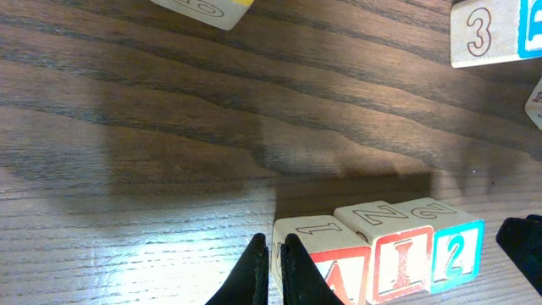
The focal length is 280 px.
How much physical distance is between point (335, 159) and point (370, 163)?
0.020 meters

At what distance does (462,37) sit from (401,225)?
0.304ft

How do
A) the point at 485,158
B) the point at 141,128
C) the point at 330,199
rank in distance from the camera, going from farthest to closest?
the point at 485,158, the point at 330,199, the point at 141,128

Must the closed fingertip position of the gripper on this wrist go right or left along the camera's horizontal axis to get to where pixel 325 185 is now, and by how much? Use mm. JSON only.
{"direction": "right", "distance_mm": 25}

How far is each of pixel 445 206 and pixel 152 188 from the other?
0.445 feet

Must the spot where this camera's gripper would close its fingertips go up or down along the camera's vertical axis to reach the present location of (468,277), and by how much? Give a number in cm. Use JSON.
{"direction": "down", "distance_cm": 2.2}

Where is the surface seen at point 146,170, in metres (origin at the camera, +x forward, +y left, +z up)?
(0.101, 0.047, -0.007)

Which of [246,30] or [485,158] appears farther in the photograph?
[485,158]

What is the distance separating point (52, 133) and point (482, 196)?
212 mm

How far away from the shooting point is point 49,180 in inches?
3.60

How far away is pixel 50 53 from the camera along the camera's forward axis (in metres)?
0.085

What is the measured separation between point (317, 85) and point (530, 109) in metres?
0.137

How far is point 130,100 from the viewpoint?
95 millimetres

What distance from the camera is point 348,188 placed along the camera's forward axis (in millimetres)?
130

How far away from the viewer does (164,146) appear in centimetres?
10.1

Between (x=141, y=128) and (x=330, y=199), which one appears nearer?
(x=141, y=128)

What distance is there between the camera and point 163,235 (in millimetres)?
107

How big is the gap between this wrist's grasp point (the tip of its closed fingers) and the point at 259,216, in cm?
2.4

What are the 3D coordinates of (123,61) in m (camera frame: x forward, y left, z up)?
(0.092, 0.050, 0.031)

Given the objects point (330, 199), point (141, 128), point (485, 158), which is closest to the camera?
point (141, 128)

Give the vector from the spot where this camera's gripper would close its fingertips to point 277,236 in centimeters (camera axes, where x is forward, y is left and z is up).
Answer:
(2.0, -0.3, -0.1)

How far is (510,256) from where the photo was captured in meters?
0.131

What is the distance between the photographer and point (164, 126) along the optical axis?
100 mm

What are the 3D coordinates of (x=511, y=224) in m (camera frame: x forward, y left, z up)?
(0.132, -0.116, -0.035)

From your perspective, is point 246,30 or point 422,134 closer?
point 246,30

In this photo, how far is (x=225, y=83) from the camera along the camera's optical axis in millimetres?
104

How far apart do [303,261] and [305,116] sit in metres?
0.063
